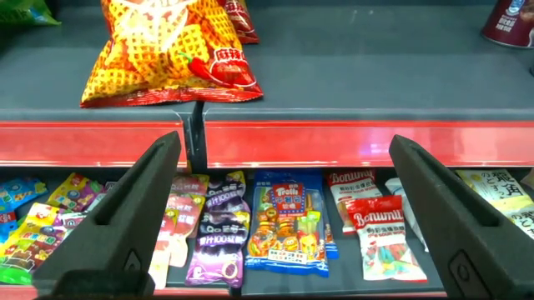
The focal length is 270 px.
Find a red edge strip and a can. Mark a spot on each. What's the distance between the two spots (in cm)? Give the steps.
Red edge strip: at (247, 144), depth ≈ 19.6 cm
Can: at (509, 28), depth ≈ 27.7 cm
Offset in the image plane ≈ 28.8 cm
Depth offset = 27.7 - 19.6 = 8.1 cm
Distance = √(offset in the image plane² + depth offset²) = √(28.8² + 8.1²) = 29.9 cm
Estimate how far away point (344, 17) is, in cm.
34.0
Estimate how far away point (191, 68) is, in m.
0.189
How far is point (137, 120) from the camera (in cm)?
19.8
